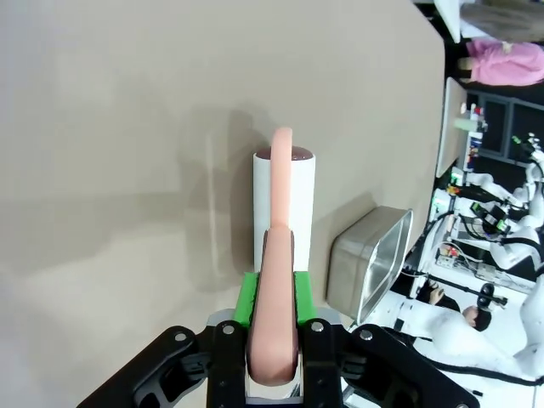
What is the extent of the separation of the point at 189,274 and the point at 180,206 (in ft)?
0.170

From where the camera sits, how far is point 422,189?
736 mm

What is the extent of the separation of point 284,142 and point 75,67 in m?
0.118

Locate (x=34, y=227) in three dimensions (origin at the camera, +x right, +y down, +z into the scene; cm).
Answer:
(-11.5, 0.9, 11.8)

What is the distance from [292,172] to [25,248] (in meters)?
0.159

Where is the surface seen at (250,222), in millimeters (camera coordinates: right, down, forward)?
(-17, 11, 243)

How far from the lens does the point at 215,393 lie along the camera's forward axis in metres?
0.079

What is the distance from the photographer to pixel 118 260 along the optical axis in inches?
6.33

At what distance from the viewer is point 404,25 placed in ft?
1.342

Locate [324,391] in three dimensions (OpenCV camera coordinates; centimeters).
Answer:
(1.5, 5.3, 7.8)

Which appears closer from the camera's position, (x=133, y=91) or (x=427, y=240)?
(x=133, y=91)

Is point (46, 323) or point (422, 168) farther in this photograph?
point (422, 168)

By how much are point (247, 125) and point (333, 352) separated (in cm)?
16.6

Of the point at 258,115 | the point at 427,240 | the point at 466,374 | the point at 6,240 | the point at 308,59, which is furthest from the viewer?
the point at 427,240

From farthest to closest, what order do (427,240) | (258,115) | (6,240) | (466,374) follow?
(427,240) → (466,374) → (258,115) → (6,240)

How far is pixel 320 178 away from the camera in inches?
12.24

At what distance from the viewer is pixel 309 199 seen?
20.8 cm

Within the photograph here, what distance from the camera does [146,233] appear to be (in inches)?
6.79

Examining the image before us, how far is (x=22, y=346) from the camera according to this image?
11.7 centimetres

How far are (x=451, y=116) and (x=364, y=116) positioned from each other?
1649 millimetres

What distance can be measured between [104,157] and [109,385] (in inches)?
4.34

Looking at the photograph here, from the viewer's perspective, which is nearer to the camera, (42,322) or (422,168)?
(42,322)

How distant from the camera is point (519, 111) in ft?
9.977
